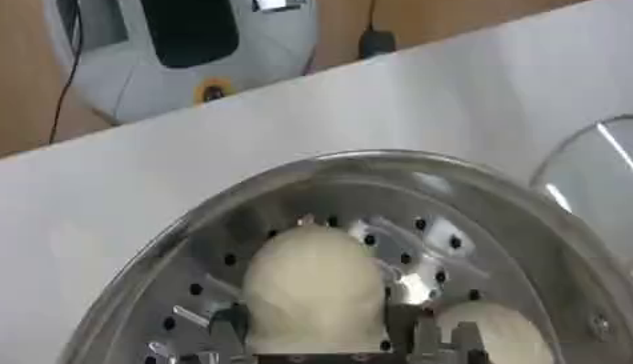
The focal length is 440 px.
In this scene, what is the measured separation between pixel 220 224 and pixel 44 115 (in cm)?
107.6

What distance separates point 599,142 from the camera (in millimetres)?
464

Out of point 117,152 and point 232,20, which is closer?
point 117,152

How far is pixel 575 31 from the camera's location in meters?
0.478

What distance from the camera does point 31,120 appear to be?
1.070m

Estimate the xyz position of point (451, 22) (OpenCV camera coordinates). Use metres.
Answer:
(0.383, -0.454, 1.285)

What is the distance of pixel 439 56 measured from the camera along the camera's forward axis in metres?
0.444

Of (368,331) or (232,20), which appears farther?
(232,20)

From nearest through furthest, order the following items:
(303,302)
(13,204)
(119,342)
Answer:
(303,302), (119,342), (13,204)

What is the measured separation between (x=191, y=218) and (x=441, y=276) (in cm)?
16.1

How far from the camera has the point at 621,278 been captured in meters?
0.201

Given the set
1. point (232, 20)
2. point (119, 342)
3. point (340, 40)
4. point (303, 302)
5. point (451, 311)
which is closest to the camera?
point (303, 302)

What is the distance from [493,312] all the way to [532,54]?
1.076ft

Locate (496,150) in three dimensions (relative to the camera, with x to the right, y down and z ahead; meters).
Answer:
(0.180, -0.031, 0.445)

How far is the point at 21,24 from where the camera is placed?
1.090m

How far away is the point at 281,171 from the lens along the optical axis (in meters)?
0.180

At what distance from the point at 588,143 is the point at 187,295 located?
1.418ft

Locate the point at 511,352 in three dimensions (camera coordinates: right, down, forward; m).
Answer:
(0.097, 0.085, 0.214)

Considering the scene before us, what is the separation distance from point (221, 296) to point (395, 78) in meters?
0.287

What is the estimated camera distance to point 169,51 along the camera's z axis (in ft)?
2.927

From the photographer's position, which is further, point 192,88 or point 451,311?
point 192,88

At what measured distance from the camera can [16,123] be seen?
1.062 meters

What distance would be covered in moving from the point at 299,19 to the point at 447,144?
0.669 meters
